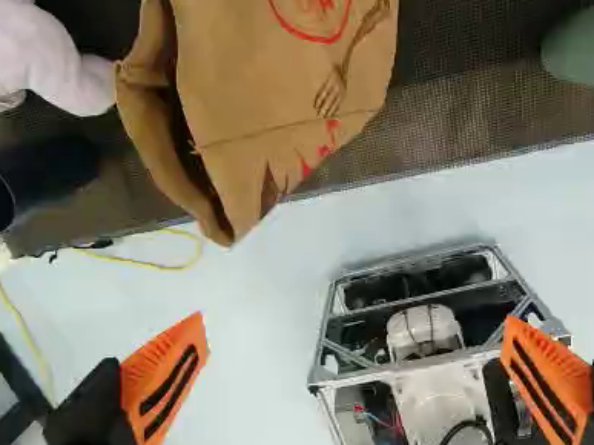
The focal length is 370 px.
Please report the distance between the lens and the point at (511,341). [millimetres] 154 mm
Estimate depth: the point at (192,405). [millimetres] 1619 mm
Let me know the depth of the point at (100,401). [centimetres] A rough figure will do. 13 cm
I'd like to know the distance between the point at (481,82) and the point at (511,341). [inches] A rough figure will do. 16 in
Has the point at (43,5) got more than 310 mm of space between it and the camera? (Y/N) Y
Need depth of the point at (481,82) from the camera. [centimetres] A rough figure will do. 45 cm
